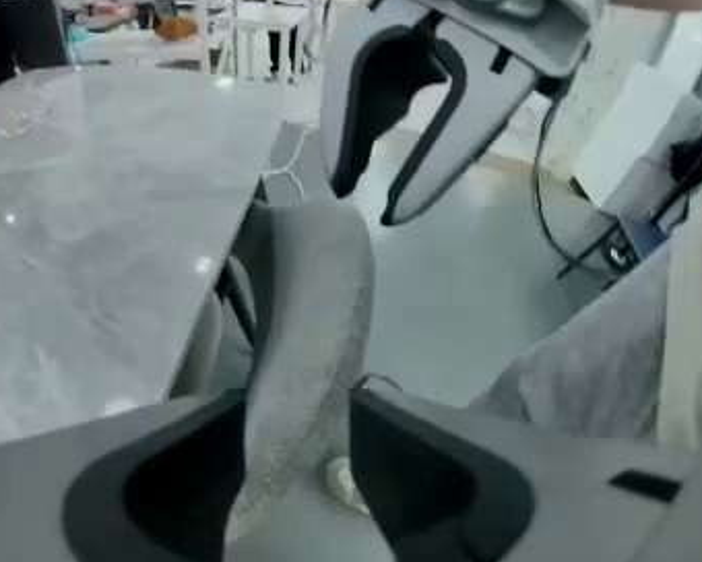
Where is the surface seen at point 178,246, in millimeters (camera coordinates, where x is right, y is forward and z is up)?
(-137, 223, 25)

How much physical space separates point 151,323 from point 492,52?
0.816 ft

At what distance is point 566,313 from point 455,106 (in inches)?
61.89

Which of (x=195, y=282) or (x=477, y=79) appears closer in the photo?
(x=477, y=79)

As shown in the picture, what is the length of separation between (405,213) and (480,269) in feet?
4.452

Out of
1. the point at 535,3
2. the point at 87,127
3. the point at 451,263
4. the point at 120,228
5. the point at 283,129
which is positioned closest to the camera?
the point at 535,3

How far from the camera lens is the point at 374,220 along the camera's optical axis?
142.2 cm

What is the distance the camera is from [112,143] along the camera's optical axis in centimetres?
27.1

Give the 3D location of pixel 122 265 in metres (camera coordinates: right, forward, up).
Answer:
(-0.175, 0.201, 0.008)

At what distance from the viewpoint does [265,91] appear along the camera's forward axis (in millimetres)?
391

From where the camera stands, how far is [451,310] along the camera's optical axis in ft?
4.074

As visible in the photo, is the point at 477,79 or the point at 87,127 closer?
the point at 477,79

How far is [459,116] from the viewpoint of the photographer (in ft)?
0.414

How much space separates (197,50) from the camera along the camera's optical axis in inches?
53.09

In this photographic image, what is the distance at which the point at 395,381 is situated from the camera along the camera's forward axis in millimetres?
1037

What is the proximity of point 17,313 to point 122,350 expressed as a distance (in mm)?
100

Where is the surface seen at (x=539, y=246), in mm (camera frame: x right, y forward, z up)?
(1005, 1559, 159)

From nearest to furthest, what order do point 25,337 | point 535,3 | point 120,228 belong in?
point 535,3 → point 25,337 → point 120,228

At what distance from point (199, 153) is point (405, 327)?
990 millimetres

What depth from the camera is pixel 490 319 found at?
1.261 meters

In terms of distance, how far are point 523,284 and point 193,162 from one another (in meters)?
1.485

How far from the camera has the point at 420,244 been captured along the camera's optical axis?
4.579 ft

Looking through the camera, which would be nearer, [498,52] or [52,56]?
[498,52]
